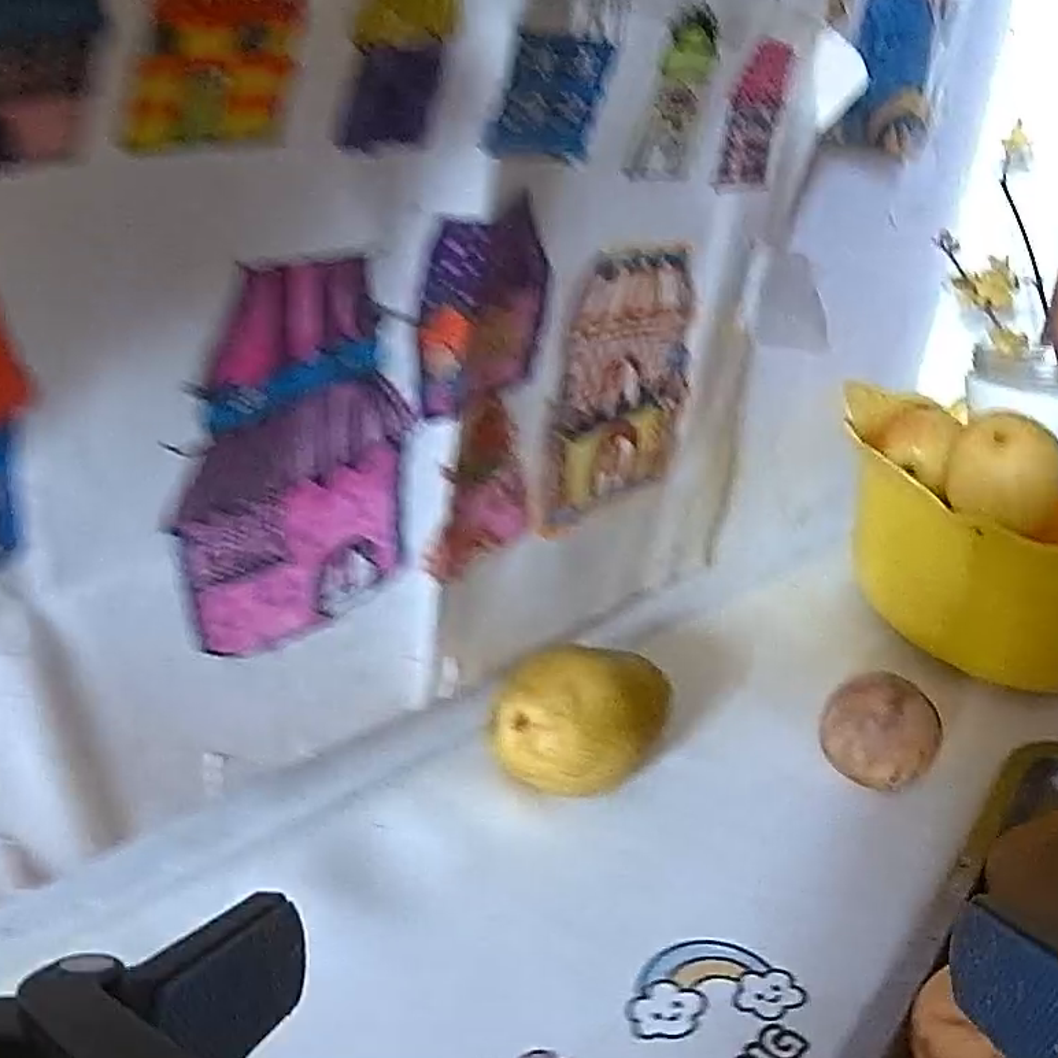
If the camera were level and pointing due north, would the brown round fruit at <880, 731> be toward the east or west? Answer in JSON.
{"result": "east"}

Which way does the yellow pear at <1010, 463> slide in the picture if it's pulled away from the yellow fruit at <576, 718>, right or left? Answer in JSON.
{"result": "right"}

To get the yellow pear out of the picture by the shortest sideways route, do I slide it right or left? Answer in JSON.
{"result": "right"}

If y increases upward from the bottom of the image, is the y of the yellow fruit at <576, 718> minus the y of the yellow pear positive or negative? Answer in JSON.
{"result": "negative"}

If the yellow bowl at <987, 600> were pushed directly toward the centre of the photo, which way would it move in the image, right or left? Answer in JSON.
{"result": "left"}

